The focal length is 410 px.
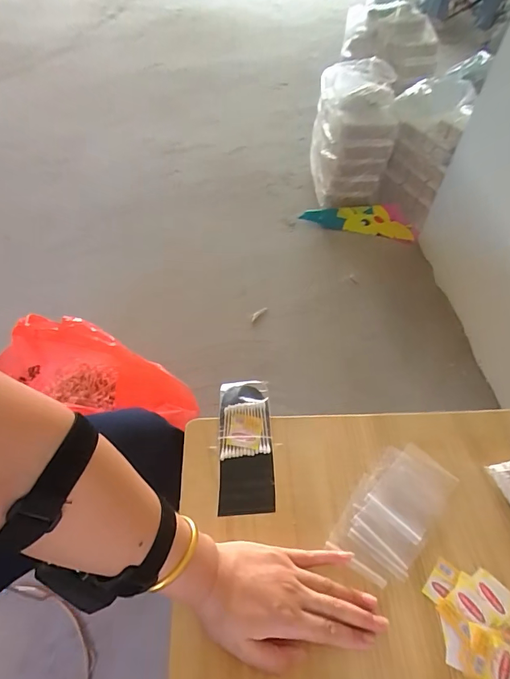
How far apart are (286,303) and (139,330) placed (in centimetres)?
49.3

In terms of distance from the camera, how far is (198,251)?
60.01 inches

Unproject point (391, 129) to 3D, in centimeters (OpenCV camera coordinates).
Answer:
(48.0, -73.7, 142.2)

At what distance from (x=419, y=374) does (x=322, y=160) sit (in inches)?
38.40

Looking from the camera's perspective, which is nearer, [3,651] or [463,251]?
[3,651]

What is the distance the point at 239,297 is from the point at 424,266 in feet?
2.173

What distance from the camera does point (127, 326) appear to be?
132.9cm

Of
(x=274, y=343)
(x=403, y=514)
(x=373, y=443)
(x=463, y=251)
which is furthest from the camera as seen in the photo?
(x=463, y=251)

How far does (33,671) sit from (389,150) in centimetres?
174.3

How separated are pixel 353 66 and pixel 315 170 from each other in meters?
0.436

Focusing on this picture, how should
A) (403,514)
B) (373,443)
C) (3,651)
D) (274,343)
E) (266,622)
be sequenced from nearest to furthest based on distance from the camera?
(266,622), (403,514), (373,443), (3,651), (274,343)

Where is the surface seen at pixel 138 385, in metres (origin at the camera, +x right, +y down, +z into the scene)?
(-0.267, 0.106, 0.925)

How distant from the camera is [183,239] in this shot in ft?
5.046

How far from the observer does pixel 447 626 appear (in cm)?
38.2

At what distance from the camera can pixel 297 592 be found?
0.371m

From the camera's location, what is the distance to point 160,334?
1.323m

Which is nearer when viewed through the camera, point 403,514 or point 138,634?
point 403,514

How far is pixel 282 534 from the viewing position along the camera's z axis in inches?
17.22

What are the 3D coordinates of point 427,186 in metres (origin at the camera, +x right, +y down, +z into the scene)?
(0.699, -0.621, 1.641)

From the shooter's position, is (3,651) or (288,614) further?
(3,651)

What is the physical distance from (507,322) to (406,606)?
1421 mm

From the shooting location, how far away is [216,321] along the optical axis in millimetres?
1376

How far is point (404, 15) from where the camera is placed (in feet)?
5.418
